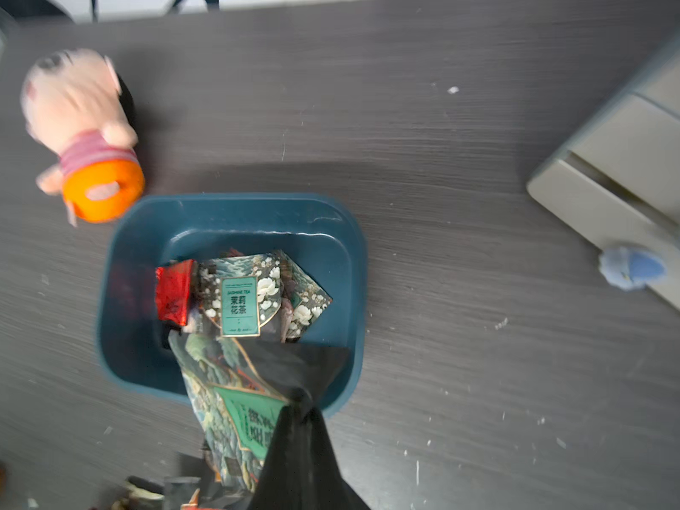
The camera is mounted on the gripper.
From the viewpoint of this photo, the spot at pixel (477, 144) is 28.2 centimetres away.
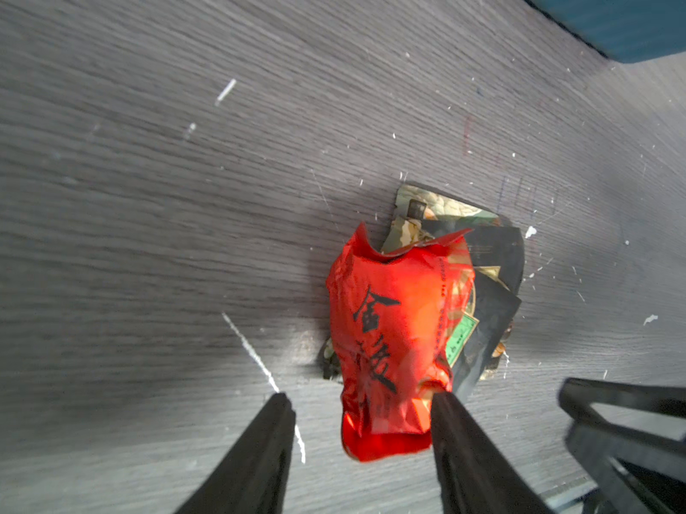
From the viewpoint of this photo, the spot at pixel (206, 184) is 10.1 centimetres away.
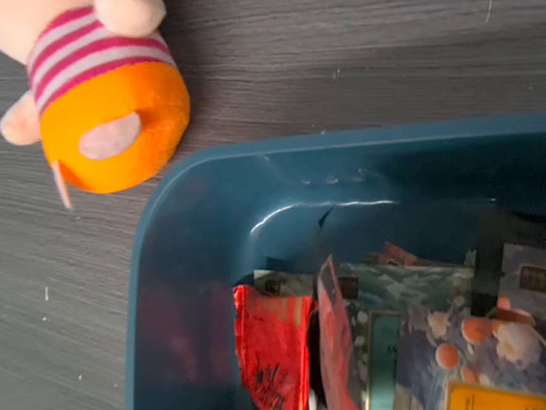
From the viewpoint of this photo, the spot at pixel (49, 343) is 36.5 centimetres away.
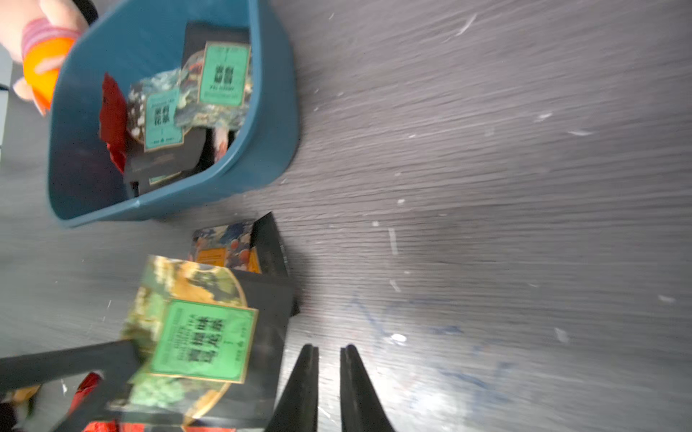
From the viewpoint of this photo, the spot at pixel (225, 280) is 14.6 centimetres away.
